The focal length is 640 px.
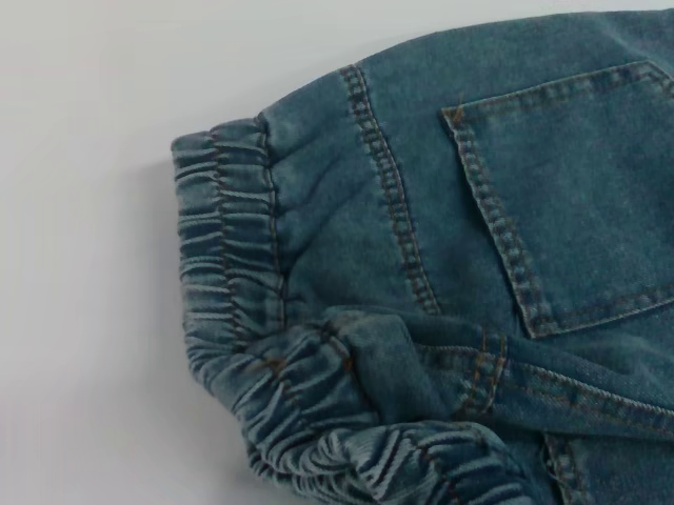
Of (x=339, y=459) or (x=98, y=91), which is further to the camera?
(x=98, y=91)

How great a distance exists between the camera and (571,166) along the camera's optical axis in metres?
0.328

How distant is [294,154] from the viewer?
321mm

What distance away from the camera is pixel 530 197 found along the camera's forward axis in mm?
320

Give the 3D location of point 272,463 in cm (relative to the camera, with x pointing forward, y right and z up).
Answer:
(26.1, -2.3, -8.4)

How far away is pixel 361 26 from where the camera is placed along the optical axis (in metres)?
0.368

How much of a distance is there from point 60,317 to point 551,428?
8.83 inches

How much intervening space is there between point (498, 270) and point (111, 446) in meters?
0.190

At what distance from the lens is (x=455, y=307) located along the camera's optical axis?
0.978ft

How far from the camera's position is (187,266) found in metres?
0.302

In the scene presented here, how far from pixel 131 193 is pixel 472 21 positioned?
0.706ft

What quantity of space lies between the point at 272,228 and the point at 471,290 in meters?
0.099

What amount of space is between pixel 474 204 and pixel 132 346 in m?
0.176

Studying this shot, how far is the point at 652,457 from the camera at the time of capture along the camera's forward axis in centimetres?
28.0

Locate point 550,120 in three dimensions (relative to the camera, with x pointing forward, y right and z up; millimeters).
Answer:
(338, 115, 71)

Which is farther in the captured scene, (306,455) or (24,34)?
(24,34)

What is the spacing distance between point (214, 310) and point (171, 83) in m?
0.135

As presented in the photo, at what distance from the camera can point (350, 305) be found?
0.296m

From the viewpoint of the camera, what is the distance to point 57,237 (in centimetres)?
31.2

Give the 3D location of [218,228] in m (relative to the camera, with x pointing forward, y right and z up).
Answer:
(0.307, -0.053, 0.013)
